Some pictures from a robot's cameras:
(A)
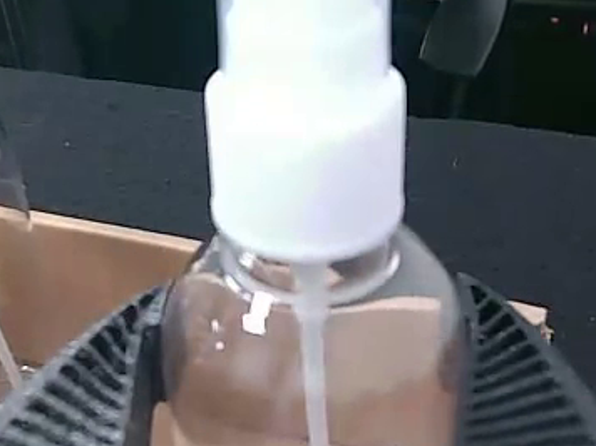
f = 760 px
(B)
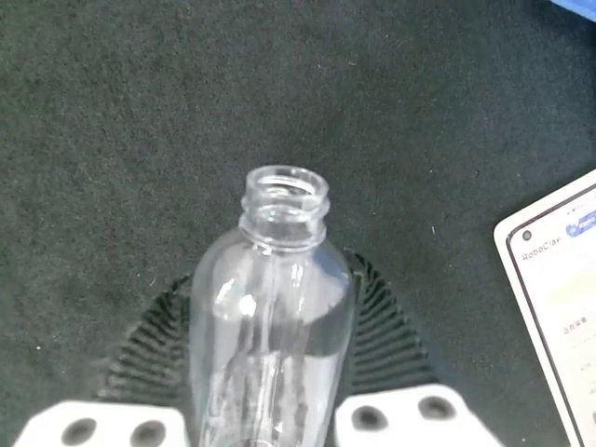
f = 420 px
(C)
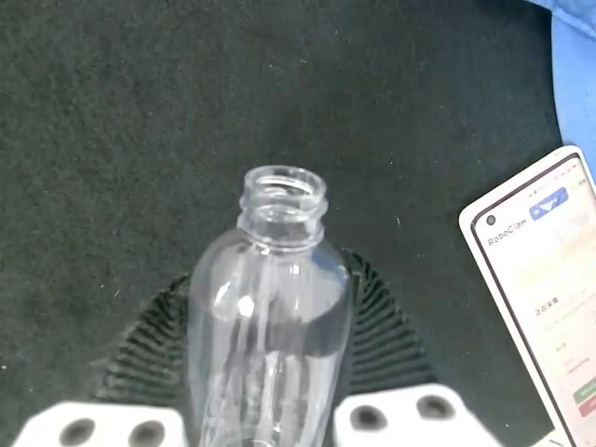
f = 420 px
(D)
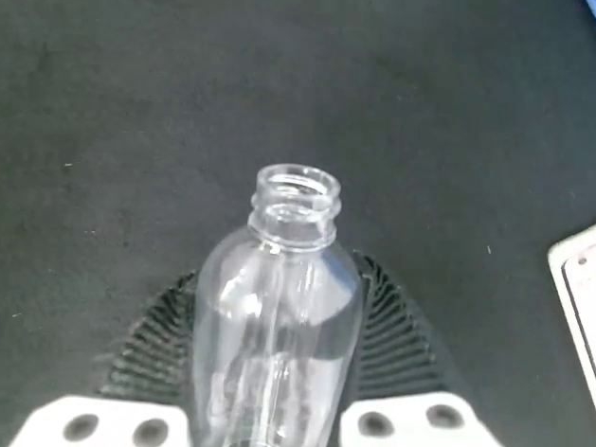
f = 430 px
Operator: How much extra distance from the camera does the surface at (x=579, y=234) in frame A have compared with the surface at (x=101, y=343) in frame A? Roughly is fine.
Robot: It's 140 mm farther away.
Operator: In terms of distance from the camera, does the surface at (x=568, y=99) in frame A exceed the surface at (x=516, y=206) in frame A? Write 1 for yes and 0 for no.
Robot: 1
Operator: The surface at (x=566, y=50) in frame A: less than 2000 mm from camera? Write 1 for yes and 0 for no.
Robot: 1
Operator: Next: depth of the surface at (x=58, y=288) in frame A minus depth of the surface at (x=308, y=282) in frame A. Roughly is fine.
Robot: Around 90 mm, I think.
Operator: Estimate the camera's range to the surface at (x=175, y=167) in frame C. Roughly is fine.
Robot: About 179 mm from the camera.
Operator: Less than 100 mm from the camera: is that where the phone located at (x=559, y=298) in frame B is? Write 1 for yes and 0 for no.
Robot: 0
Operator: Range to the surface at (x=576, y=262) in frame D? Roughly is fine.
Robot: About 214 mm from the camera.
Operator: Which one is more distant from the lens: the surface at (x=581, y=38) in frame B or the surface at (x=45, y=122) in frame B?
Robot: The surface at (x=581, y=38) in frame B.
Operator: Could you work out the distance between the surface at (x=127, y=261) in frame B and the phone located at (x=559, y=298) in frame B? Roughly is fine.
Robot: It comes to 205 mm.
